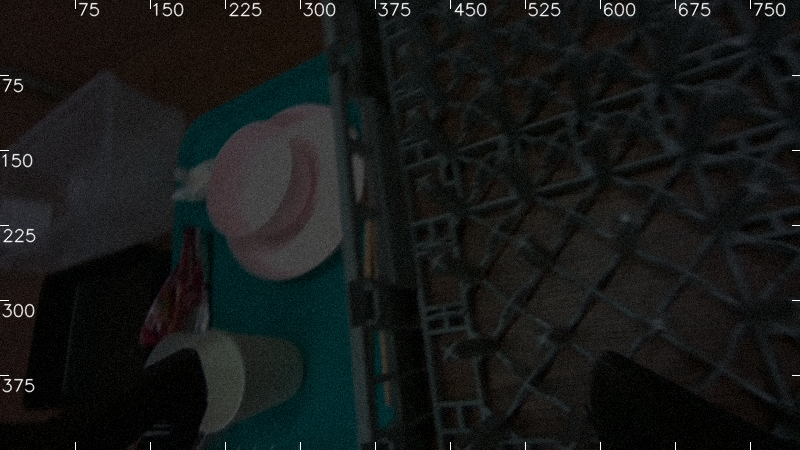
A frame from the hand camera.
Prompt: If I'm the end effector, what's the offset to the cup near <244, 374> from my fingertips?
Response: left: 4.6 inches, down: 6.4 inches and forward: 6.3 inches

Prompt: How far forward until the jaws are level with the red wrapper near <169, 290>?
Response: 11.7 inches

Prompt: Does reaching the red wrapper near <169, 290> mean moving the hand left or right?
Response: left

